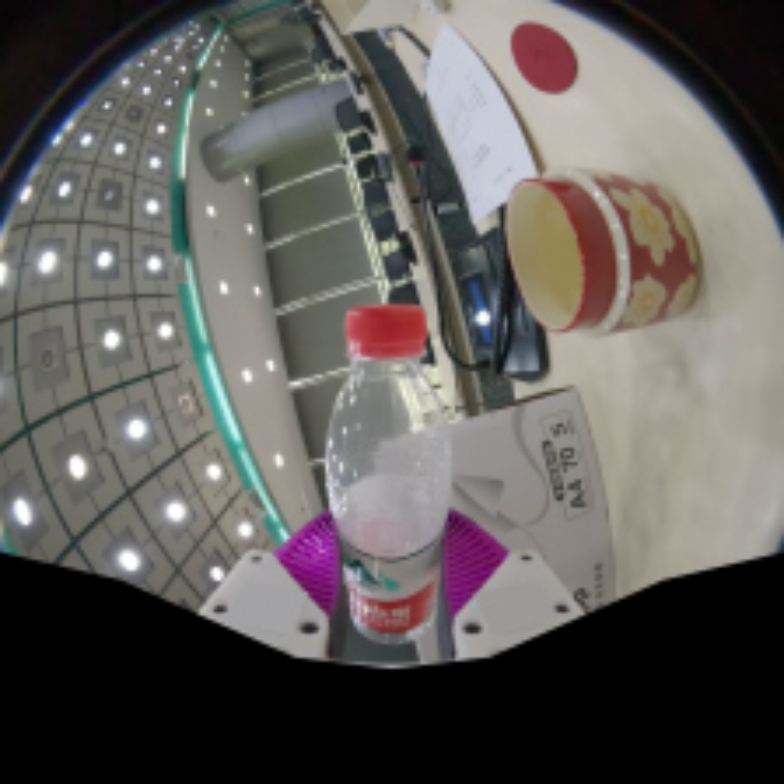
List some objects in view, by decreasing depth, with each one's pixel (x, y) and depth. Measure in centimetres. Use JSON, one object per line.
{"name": "black electronic device", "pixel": [502, 334], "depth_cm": 37.8}
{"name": "white paper box", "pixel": [530, 474], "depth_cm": 26.2}
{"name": "red floral cup", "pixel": [589, 250], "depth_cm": 8.9}

